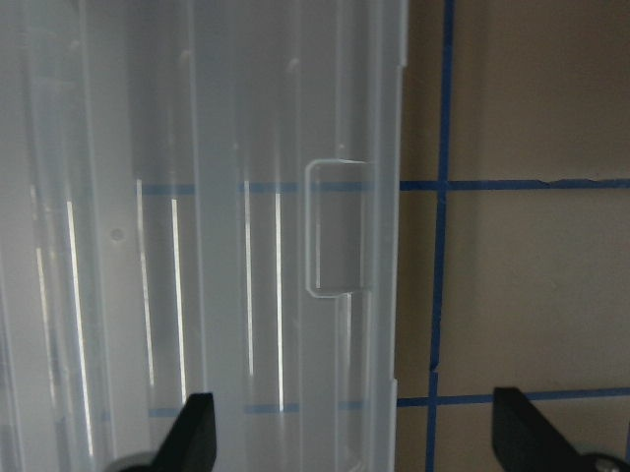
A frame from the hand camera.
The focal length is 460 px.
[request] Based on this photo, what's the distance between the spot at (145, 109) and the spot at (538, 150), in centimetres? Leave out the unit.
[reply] 39.2
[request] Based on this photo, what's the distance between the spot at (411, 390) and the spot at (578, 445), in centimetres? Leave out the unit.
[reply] 21.1
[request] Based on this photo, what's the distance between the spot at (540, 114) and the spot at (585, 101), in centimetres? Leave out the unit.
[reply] 4.7
